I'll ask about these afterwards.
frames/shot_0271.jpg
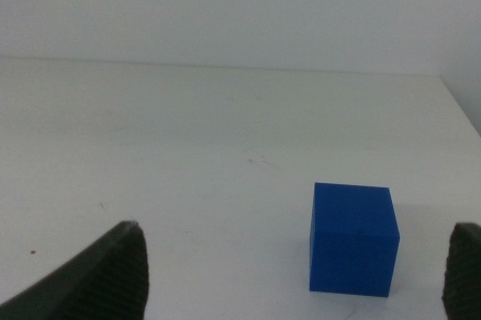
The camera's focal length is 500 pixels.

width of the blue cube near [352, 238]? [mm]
51 mm.
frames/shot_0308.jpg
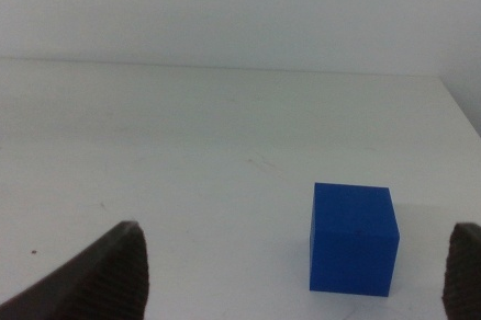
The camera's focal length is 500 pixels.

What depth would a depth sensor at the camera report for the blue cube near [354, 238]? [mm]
286 mm.
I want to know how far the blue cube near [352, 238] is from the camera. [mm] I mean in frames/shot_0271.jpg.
286 mm.
